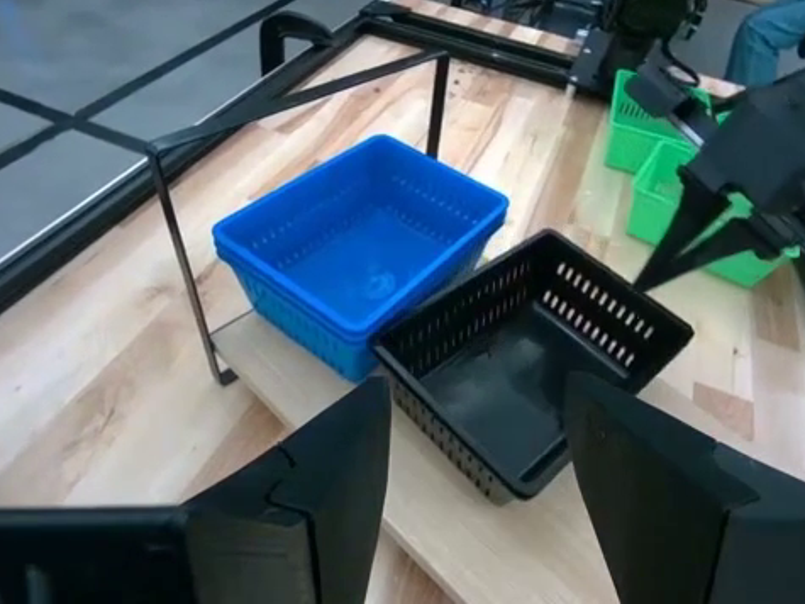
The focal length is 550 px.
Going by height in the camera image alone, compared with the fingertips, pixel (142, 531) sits lower.
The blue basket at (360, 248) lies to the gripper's left.
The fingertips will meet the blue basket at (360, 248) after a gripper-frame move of 0.058 m left, 0.041 m down and 0.283 m forward.
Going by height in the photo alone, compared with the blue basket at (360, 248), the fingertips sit lower.
